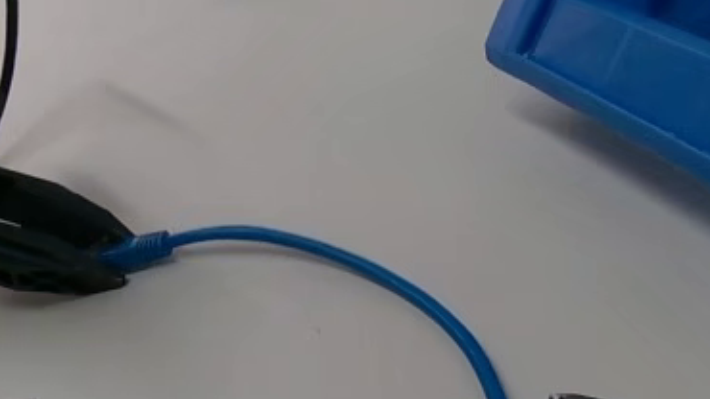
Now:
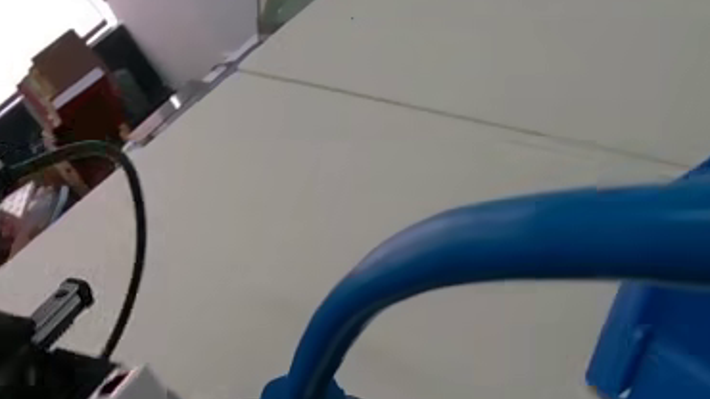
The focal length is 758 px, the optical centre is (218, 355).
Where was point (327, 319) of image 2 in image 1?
on the gripper
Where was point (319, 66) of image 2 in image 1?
out of view
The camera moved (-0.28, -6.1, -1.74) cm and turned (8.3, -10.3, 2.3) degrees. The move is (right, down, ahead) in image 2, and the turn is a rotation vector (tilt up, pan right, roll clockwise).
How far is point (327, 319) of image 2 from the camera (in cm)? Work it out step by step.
Match in image 1: it moves with the camera, so can't triangulate
Estimated depth ≈ 7.5 cm
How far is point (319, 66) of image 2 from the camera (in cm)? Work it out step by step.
Match in image 1: out of view, so can't triangulate
Estimated depth ≈ 68.2 cm
